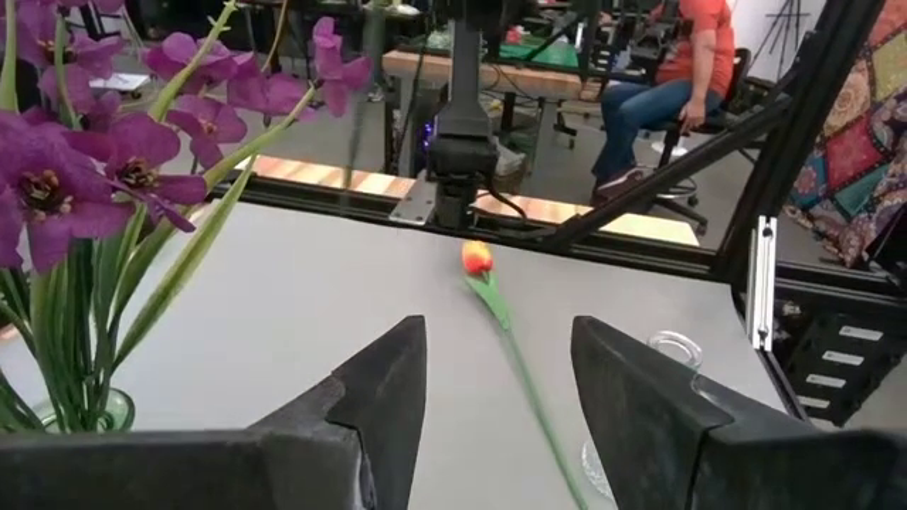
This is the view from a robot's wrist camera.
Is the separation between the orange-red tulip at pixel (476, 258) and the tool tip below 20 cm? No.
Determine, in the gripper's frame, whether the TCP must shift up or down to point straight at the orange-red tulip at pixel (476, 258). Down.
